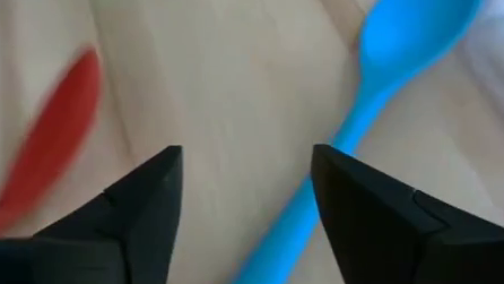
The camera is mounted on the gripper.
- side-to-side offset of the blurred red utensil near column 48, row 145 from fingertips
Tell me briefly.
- Close to 3.9 in to the left.
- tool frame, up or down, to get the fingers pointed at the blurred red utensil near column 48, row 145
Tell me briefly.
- It's down.
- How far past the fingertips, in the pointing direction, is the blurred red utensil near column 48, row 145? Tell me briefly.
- It's 2.8 in.
